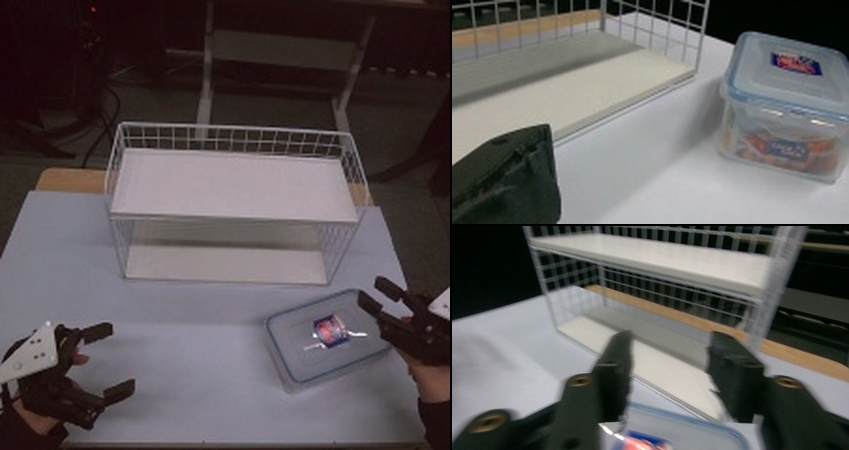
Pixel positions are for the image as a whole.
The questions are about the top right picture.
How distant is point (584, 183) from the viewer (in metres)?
0.31

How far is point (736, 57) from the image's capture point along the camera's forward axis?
389 millimetres

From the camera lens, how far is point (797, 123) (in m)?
0.31

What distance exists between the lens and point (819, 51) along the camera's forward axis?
0.43m

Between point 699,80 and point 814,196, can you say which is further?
point 699,80

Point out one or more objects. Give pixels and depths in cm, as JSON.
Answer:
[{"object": "box", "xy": [793, 102], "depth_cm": 31.2}]

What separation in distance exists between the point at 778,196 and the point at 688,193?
73 millimetres

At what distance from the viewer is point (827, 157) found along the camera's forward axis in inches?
12.67

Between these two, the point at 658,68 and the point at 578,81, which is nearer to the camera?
the point at 578,81

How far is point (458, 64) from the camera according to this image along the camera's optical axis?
0.43 metres

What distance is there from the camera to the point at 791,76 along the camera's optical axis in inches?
14.09

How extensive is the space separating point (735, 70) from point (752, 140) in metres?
0.07

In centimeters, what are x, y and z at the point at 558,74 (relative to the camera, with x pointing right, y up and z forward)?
(-9.1, 3.8, 43.5)

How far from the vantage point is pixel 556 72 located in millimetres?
441

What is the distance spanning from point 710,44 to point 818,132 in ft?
1.16

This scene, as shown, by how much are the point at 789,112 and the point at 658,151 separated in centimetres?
11.7

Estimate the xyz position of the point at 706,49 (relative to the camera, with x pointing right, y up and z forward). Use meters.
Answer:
(0.086, 0.093, 0.612)

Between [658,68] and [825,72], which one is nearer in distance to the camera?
[825,72]
